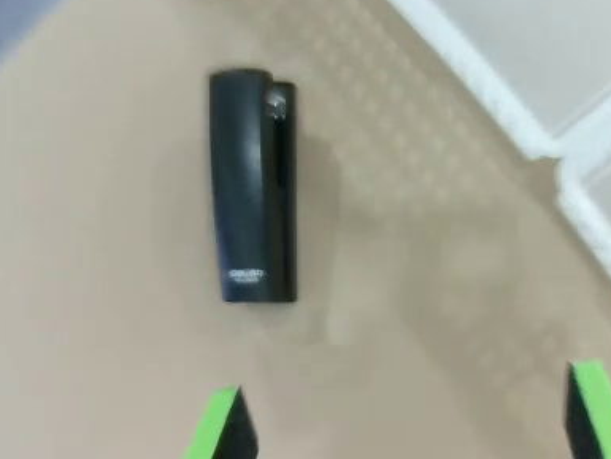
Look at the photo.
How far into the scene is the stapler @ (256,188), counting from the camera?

approximately 265 millimeters

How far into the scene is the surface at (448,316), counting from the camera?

approximately 286 millimeters

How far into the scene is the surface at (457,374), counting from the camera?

approximately 282 millimeters

